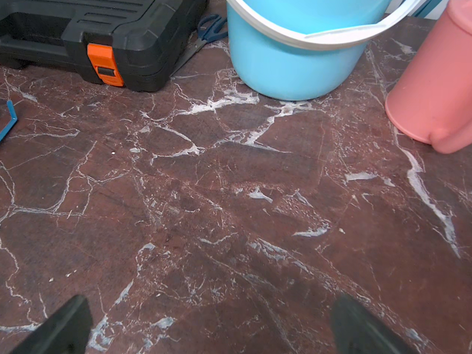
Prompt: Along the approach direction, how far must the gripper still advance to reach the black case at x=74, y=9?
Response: Roughly 33.0cm ahead of the tips.

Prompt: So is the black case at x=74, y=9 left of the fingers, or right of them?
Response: Left, that's it.

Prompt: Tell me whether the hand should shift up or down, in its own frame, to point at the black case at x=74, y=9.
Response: Move the gripper up.

